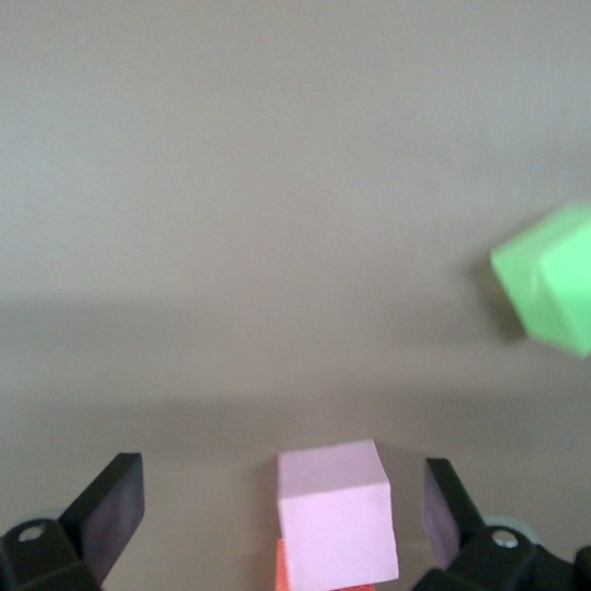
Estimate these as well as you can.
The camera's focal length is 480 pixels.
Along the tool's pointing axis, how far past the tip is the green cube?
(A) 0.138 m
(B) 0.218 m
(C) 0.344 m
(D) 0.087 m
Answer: D
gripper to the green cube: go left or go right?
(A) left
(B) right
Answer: B
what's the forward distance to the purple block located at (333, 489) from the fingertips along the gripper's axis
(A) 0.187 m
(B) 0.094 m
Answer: B
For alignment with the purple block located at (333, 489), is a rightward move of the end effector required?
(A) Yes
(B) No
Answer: A
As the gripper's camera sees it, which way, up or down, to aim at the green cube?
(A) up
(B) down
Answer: A
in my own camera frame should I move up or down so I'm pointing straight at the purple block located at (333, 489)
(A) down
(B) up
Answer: A
